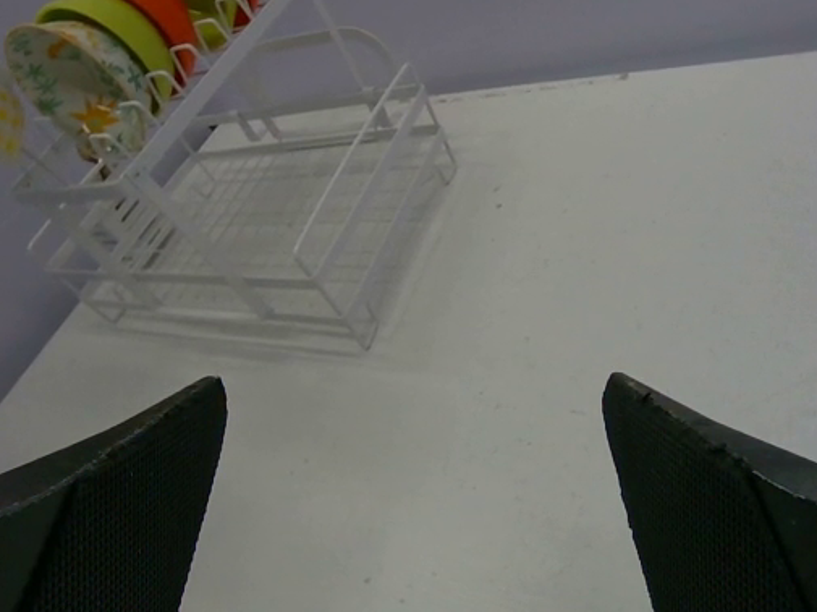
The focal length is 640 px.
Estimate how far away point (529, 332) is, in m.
0.531
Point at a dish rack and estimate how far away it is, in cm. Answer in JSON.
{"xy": [283, 222], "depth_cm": 77.4}
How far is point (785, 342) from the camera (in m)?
0.441
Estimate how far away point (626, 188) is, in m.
0.591
